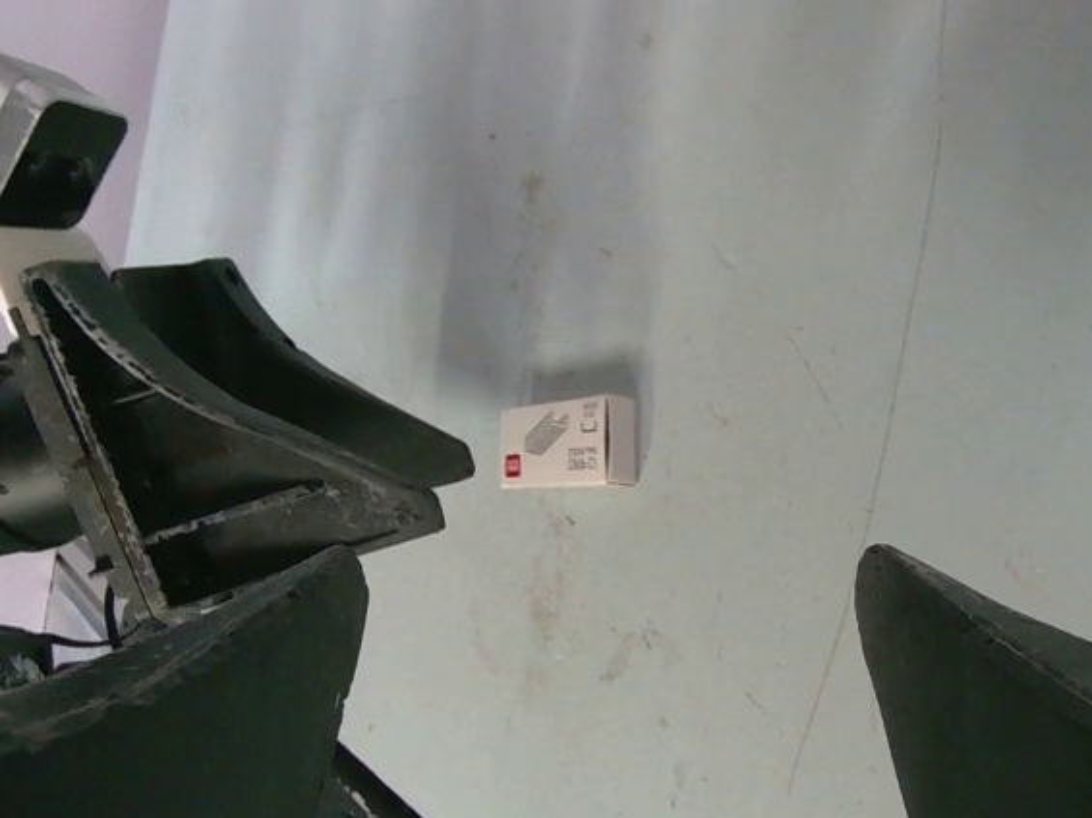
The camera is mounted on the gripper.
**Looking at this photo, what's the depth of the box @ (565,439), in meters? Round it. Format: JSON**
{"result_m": 0.29}

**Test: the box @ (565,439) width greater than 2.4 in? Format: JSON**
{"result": false}

